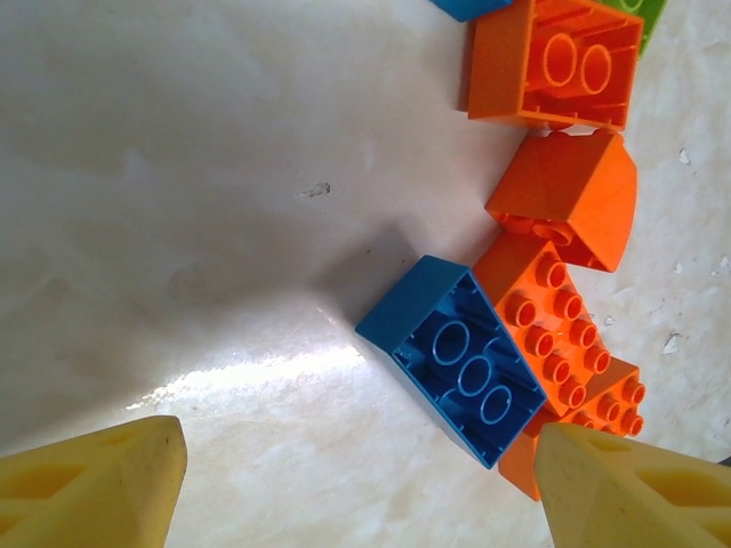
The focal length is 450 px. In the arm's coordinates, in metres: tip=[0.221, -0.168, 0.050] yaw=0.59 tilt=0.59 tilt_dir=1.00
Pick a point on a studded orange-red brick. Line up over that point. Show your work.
Studded orange-red brick: at (548, 321)
Where the gripper would land: (290, 373)
Gap right in the image ≈ 0.084 m
Gap up in the image ≈ 0.006 m
Image right, in the arm's axes = (cos(yaw), sin(yaw)) = (cos(0.59), sin(0.59)) = (0.831, 0.556)
Image up, in the arm's axes = (-sin(yaw), cos(yaw)) = (-0.556, 0.831)
Move = gap right · image right + gap up · image up = 0.084 · (0.831, 0.556) + 0.006 · (-0.556, 0.831) = (0.066, 0.052) m
Target = tip + move = (0.221, -0.168) + (0.066, 0.052) = (0.287, -0.116) m
Distance to move = √(0.066² + 0.052²) = 0.084 m
Lined up before moving (within 0.02 m)? 0.084 ≥ 0.02, so no
